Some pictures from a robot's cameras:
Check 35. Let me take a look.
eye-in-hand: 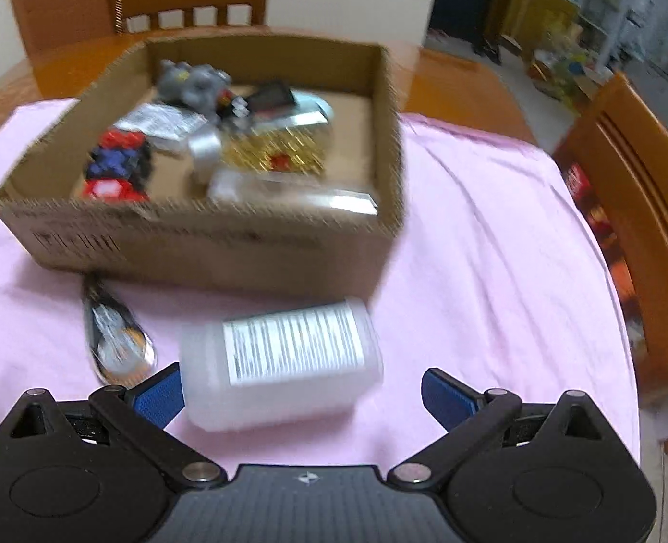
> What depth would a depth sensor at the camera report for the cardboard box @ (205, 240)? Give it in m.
About 0.169 metres.
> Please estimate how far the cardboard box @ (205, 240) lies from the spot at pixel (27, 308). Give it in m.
About 0.167 metres.
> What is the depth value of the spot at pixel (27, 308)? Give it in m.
About 0.190 metres.
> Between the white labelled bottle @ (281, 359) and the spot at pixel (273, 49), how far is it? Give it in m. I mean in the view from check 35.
About 0.311 metres.
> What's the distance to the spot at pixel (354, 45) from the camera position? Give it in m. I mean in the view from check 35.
About 0.301 metres.
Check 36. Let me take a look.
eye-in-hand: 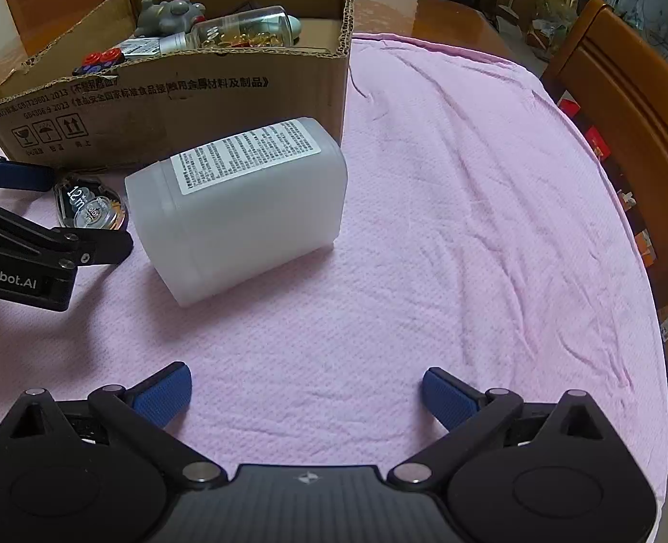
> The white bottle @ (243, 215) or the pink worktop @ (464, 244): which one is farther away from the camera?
The pink worktop.
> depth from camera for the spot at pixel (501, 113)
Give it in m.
About 0.263 metres.
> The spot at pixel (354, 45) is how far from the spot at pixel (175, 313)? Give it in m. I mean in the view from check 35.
About 0.290 metres.
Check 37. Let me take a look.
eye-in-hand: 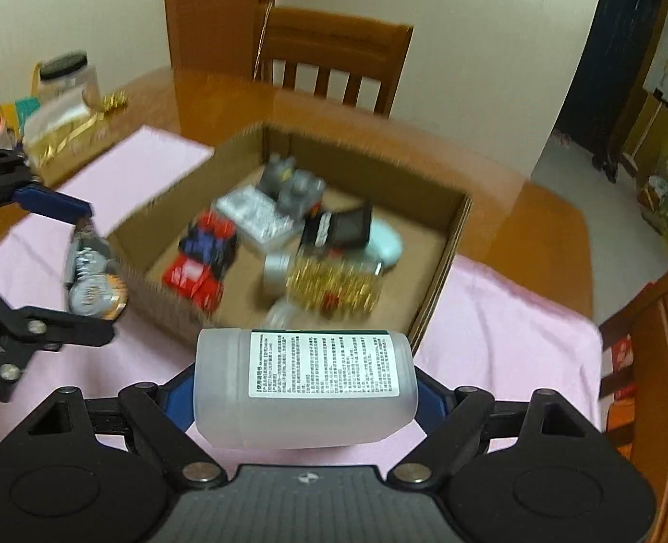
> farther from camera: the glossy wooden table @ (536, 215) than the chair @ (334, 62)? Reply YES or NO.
NO.
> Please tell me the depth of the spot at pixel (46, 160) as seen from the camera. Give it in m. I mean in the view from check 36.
About 0.186 metres.
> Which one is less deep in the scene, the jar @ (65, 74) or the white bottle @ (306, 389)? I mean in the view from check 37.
The white bottle.
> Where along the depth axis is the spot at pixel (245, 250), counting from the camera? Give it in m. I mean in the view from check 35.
About 0.175 metres.
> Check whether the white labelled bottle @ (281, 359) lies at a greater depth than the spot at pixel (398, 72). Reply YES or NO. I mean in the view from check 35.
NO.
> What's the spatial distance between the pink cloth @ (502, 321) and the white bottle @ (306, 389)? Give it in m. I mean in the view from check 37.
About 0.293 metres.
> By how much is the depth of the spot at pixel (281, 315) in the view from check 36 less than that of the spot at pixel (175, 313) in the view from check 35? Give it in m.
0.043 metres.
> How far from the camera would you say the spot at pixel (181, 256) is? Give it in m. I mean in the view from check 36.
About 0.127 metres.
